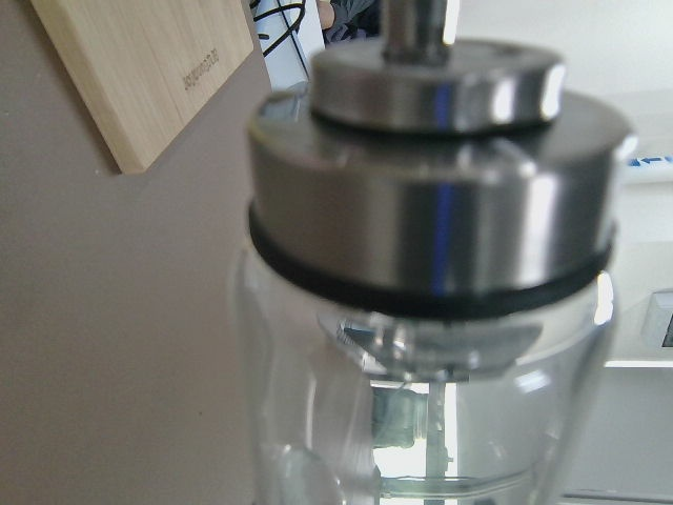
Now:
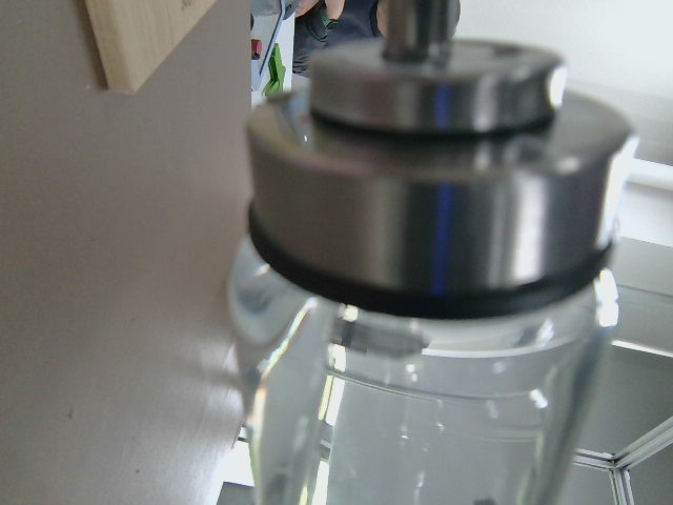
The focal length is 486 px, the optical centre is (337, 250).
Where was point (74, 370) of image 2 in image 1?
[133, 473]
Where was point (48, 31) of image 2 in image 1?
[40, 119]
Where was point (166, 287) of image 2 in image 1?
[235, 376]
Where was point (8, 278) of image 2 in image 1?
[31, 370]
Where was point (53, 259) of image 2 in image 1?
[84, 348]
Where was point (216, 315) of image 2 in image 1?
hidden
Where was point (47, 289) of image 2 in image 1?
[83, 382]
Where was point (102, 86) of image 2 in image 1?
[114, 170]
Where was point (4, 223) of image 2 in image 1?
[17, 311]
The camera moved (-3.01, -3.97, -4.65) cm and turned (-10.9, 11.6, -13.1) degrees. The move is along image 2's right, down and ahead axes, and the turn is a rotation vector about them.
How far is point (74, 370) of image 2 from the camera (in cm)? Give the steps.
Same point in image 1: (133, 473)
Lens distortion: small
With the camera's turn undone = (133, 473) rotated by (10.9, -11.6, 13.1) degrees = (-17, 324)
Shift in x = -17 - 74 = -91 px
Pixels from centre = -17 - 337 = -354 px
Depth = (focal length × move right - pixels from centre × move ahead) / shift = (486 × (-3.01) - (-354) × (-4.65)) / (-91) = (-1462.86 - 1646.1) / (-91) = -3108.96 / (-91) = 34.2 cm
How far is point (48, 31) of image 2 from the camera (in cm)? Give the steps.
Same point in image 1: (40, 119)
Lens distortion: small
With the camera's turn undone = (40, 119) rotated by (10.9, -11.6, 13.1) degrees = (-93, -117)
Shift in y = -117 - 31 = -148 px
Pixels from centre = -117 - 250 = -367 px
Depth = (focal length × move down - pixels from centre × move ahead) / shift = (486 × (-3.97) - (-367) × (-4.65)) / (-148) = (-1929.42 - 1706.55) / (-148) = -3635.97 / (-148) = 24.6 cm
